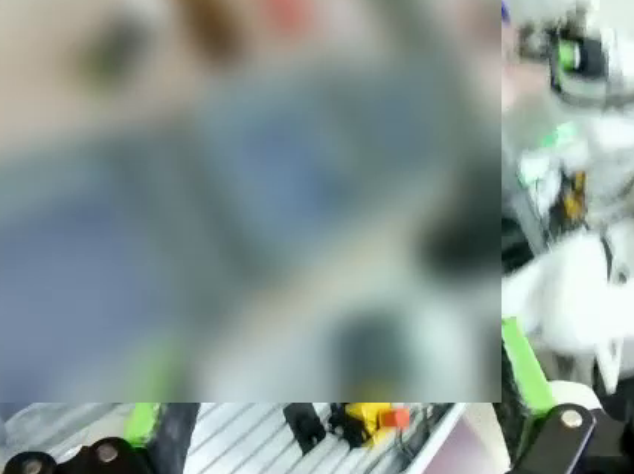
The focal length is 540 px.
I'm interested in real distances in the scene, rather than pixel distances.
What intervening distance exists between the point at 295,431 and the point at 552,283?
1.562ft

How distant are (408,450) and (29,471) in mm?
963

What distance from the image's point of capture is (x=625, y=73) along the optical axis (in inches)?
32.59

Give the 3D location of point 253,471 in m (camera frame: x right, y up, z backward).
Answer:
(-0.088, -0.332, -0.707)

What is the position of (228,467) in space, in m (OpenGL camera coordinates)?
(-0.119, -0.314, -0.681)

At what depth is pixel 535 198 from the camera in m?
1.943

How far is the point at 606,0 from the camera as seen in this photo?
2670mm

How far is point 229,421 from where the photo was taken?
2.324 feet

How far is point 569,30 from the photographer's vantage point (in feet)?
2.738

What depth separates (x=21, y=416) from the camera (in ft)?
1.242

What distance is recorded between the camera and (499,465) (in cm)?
98.9

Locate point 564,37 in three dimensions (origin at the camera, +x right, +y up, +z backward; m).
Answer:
(0.438, 0.345, -0.835)

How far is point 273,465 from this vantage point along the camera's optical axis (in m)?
0.733

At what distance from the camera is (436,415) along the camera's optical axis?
1028 mm
